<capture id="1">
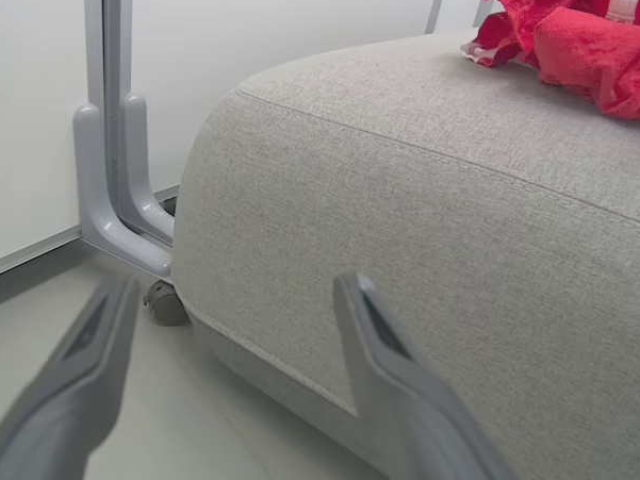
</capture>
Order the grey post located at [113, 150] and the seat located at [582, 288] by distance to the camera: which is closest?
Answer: The seat sits closer.
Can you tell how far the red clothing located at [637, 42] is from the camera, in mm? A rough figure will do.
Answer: 363 mm.
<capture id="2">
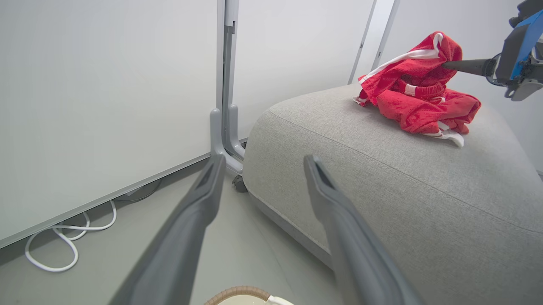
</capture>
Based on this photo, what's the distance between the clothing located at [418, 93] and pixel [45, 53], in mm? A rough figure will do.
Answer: Roughly 675 mm.
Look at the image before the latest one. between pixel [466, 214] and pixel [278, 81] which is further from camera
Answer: The farther one is pixel [278, 81].
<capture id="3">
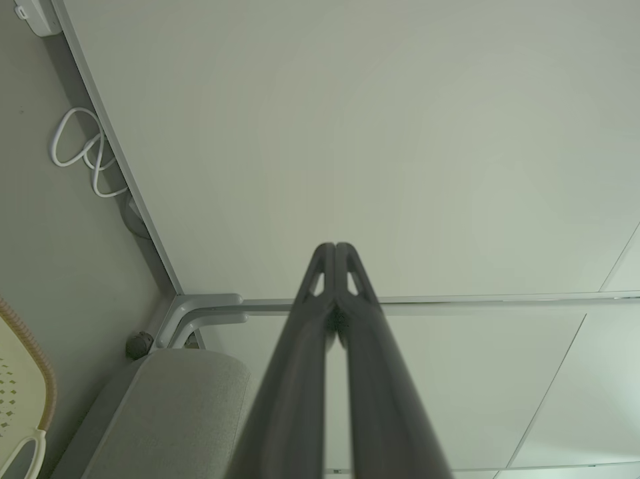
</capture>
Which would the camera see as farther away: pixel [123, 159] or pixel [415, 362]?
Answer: Pixel [415, 362], I'd say.
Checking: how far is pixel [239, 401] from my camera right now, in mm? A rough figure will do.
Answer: Pixel [239, 401] sits about 645 mm away.
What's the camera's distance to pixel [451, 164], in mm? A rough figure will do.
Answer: Around 664 mm.
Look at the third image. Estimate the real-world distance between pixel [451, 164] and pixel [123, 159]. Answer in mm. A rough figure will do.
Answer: About 700 mm apart.
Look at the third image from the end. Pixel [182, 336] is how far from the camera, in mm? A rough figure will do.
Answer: I'd estimate 645 mm.
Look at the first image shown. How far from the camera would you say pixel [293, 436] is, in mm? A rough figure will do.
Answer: It's 550 mm away.
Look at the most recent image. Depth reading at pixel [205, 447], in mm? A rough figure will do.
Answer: 555 mm or so.
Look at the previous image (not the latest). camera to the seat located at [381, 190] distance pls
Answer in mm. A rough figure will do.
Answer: 322 mm or so.
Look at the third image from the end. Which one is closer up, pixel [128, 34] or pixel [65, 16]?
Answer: Closer: pixel [65, 16]
